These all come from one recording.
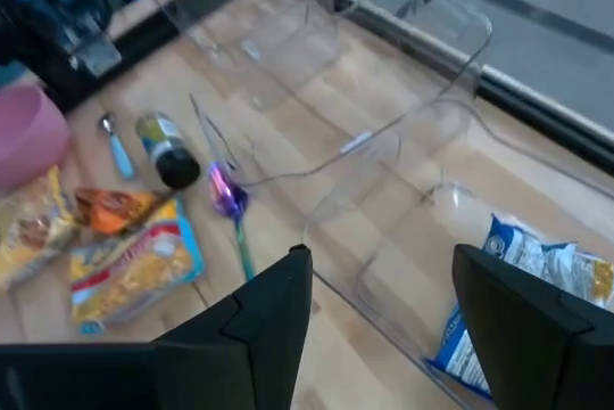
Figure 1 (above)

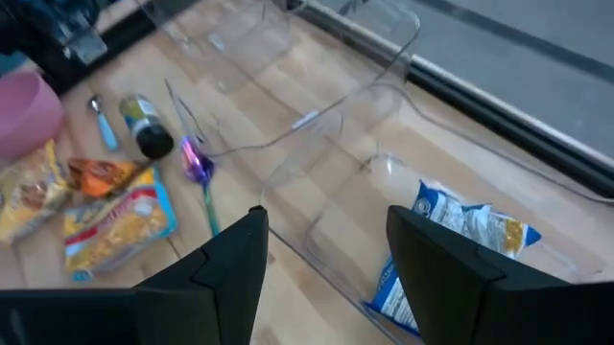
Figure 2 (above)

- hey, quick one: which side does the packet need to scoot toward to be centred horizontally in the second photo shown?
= left
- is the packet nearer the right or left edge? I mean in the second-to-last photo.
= right
